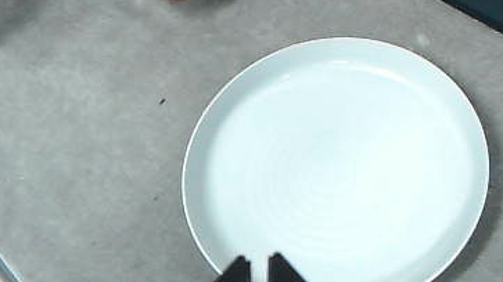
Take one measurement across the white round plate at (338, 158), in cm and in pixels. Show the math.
Actual size ≈ 18.3 cm
Edge pixels: (187, 150), (484, 197)
Size in pixels = √((484 − 187)² + (197 − 150)²) = 301 px
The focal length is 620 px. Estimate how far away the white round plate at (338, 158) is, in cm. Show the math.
Depth = focal length × actual size / size in pixels = 620 × 18.3 / 301 = 37.7 cm
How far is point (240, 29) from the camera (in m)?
0.469
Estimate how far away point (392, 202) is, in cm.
37.0
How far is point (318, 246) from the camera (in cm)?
36.8
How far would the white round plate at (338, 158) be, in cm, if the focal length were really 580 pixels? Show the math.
Depth = focal length × actual size / size in pixels = 580 × 18.3 / 301 = 35.3 cm
